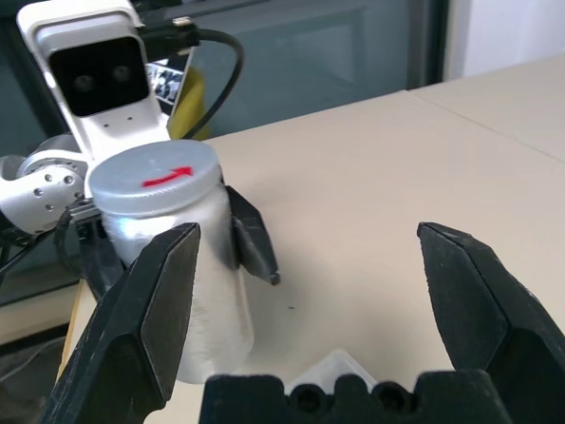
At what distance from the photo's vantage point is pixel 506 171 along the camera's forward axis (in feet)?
1.549

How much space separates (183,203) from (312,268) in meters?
0.250

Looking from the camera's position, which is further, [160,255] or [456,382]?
[160,255]

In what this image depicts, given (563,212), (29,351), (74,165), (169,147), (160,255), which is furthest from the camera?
(29,351)

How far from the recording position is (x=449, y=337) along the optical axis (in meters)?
0.101

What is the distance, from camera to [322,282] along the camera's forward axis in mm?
356

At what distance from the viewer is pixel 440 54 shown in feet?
4.937

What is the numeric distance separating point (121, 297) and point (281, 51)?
1288 mm

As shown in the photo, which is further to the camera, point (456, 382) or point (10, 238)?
point (10, 238)

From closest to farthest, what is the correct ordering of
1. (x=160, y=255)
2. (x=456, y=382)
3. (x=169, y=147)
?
(x=456, y=382), (x=160, y=255), (x=169, y=147)

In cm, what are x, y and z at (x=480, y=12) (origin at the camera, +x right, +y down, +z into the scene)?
(72.0, -72.2, 135.8)

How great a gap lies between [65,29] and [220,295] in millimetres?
138

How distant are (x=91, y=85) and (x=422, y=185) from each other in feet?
1.313

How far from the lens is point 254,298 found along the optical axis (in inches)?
13.83

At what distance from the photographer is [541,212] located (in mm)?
393

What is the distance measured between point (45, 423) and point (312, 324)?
271 millimetres

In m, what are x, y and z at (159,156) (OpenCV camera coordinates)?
(-0.054, -0.024, 0.162)

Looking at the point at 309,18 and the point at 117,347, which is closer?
the point at 117,347

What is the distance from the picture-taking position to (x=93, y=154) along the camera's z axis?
21.3 cm

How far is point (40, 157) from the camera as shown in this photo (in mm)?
239

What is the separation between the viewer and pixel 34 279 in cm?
129.0

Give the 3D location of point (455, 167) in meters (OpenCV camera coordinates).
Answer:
(0.230, -0.059, 0.500)

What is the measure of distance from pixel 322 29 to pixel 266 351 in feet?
4.026
